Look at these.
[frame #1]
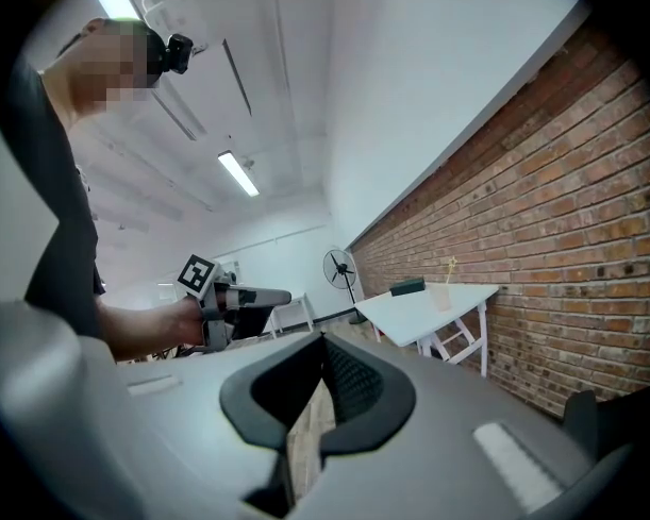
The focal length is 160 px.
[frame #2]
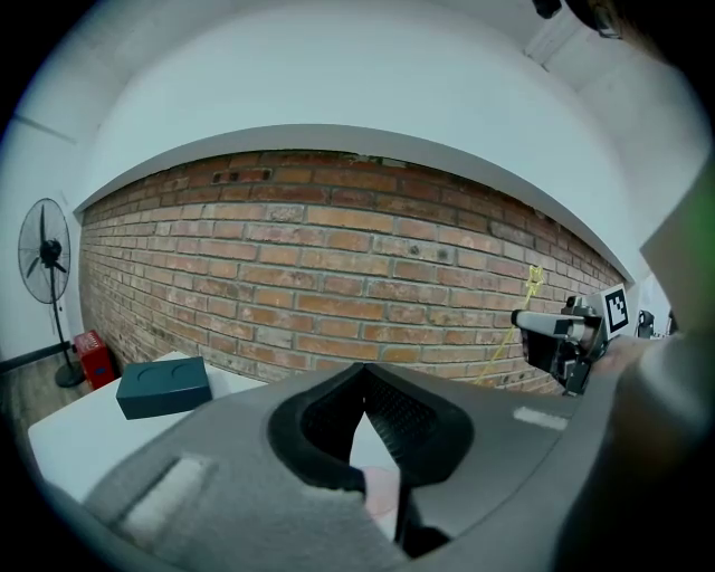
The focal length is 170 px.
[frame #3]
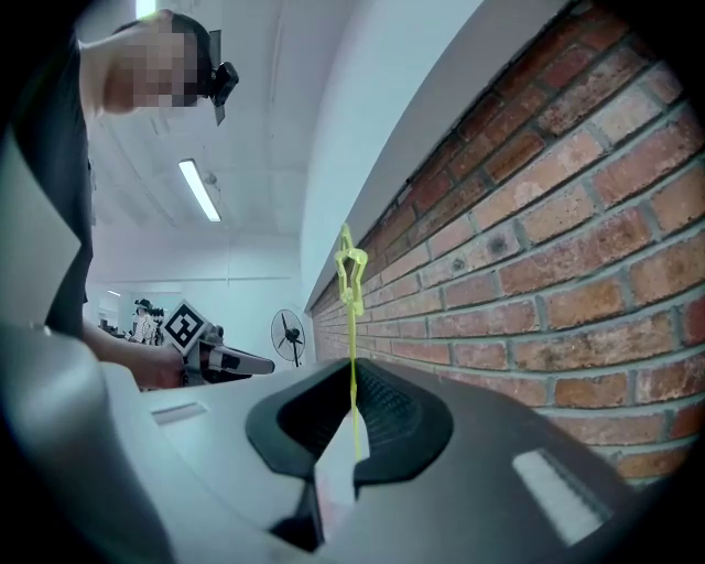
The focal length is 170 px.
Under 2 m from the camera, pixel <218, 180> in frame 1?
no

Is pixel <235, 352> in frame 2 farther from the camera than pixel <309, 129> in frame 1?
no

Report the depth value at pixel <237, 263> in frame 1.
3.56 m

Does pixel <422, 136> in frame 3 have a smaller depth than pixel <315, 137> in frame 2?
yes

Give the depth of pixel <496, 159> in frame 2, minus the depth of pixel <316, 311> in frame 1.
-3.24 m

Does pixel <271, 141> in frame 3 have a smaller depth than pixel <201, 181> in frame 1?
yes

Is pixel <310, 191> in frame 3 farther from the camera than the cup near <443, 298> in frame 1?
yes

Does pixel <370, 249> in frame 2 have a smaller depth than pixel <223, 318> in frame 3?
yes

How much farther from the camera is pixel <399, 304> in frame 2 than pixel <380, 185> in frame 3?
0.08 m

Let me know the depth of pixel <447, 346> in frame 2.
0.46 m

